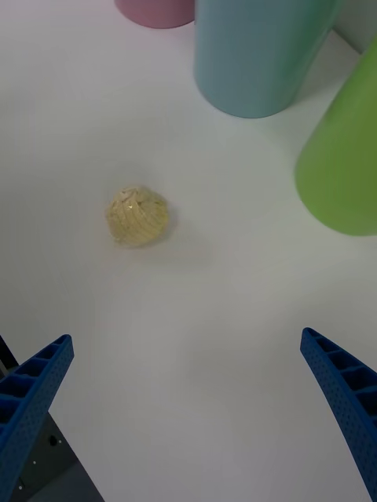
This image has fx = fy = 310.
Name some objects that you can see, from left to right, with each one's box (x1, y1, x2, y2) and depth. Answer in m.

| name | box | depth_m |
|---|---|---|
| gold foil ball | [106, 186, 169, 246] | 0.313 |
| pink cup | [115, 0, 195, 28] | 0.411 |
| teal cup | [195, 0, 342, 118] | 0.317 |
| green cup | [295, 37, 377, 235] | 0.295 |

